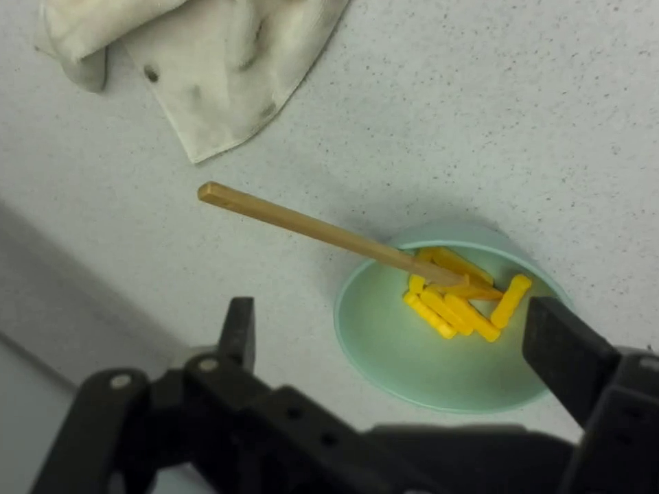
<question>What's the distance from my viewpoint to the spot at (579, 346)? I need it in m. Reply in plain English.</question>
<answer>Roughly 0.134 m from the viewpoint.</answer>
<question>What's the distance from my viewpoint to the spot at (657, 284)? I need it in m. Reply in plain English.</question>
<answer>Roughly 0.403 m from the viewpoint.</answer>
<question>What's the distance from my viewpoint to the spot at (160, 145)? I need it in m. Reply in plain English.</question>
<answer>Roughly 0.437 m from the viewpoint.</answer>
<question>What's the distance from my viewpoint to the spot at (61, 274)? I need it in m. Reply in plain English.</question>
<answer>Roughly 0.556 m from the viewpoint.</answer>
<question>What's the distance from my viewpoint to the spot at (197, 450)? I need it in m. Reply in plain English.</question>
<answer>Roughly 0.115 m from the viewpoint.</answer>
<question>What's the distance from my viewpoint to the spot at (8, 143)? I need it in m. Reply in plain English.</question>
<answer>Roughly 0.475 m from the viewpoint.</answer>
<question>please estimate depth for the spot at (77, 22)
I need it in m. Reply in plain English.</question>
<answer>It's about 0.339 m away.</answer>
